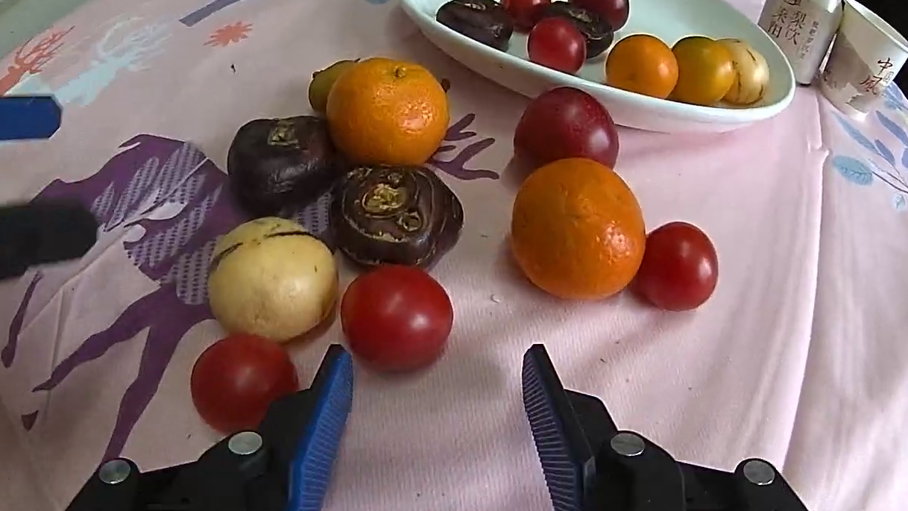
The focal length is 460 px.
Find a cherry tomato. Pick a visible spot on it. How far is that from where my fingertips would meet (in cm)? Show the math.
Where the fingertips would meet: at (443, 367), depth ≈ 12.9 cm
Cherry tomato: at (396, 312), depth ≈ 11.7 cm
Forward = object depth - fingertip depth = 11.7 - 12.9 = -1.2 cm
Right of the fingertips ≈ -1.2 cm
Down from the fingertips ≈ -1.8 cm
Total distance = sqrt(forward^2 + right^2 + down^2) = sqrt((-1.2)^2 + (-1.2)^2 + (-1.8)^2) = 2.5 cm
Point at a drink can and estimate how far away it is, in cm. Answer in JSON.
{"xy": [802, 10], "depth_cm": 22.6}
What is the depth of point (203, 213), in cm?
16.7
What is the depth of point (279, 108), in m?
0.208
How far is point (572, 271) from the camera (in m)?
0.129
